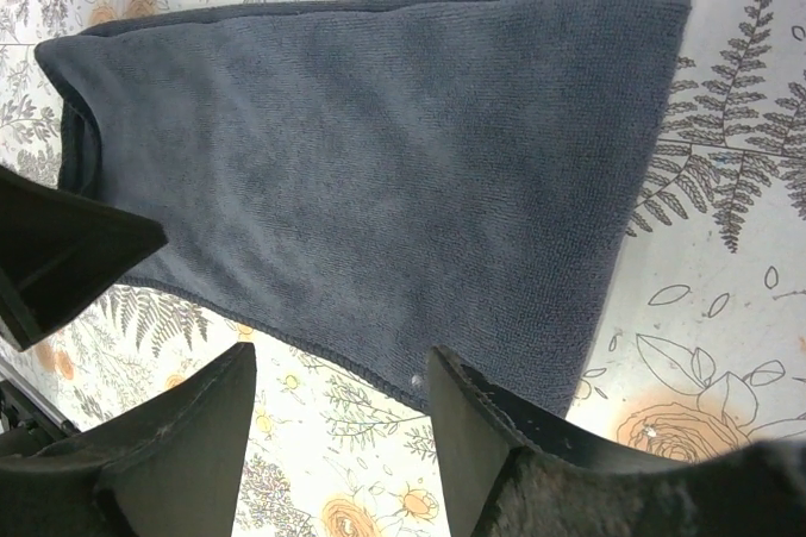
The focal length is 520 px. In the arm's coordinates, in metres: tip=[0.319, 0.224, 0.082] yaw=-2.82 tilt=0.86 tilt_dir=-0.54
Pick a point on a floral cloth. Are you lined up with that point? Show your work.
Floral cloth: pixel (714, 372)
Where the gripper would land if lowered straight down: (451, 297)
Offset right in the image ≈ 0.089 m
Offset up in the image ≈ -0.013 m
Image right, in the arm's axes = (cos(yaw), sin(yaw)) = (cos(-2.82), sin(-2.82)) = (-0.949, -0.316)
Image up, in the arm's axes = (-sin(yaw), cos(yaw)) = (0.316, -0.949)
Move = offset right × image right + offset up × image up = 0.089 × (-0.949, -0.316) + (-0.013) × (0.316, -0.949) = (-0.089, -0.016) m
New position = tip + move = (0.319, 0.224) + (-0.089, -0.016) = (0.230, 0.208) m
Distance to move = √((-0.089)² + (-0.016)²) = 0.090 m
Lined up (within 0.02 m)? 0.090 ≥ 0.02, so no
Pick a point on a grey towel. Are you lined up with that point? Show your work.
Grey towel: pixel (381, 155)
Where the gripper would land if lowered straight down: (451, 297)
Offset right in the image ≈ -0.035 m
Offset up in the image ≈ 0.054 m
Image right, in the arm's axes = (cos(yaw), sin(yaw)) = (cos(-2.82), sin(-2.82)) = (-0.949, -0.316)
Image up, in the arm's axes = (-sin(yaw), cos(yaw)) = (0.316, -0.949)
Move = offset right × image right + offset up × image up = -0.035 × (-0.949, -0.316) + 0.054 × (0.316, -0.949) = (0.050, -0.040) m
New position = tip + move = (0.319, 0.224) + (0.050, -0.040) = (0.369, 0.184) m
Distance to move = √(0.050² + (-0.040)²) = 0.064 m
Lined up (within 0.02 m)? 0.064 ≥ 0.02, so no
